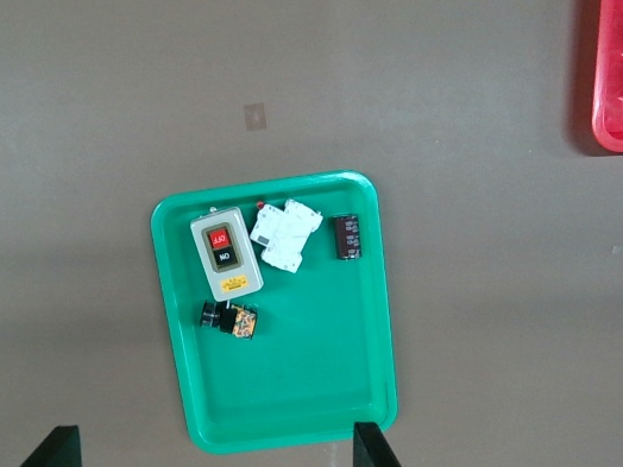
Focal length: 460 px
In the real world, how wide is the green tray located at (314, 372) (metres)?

0.26

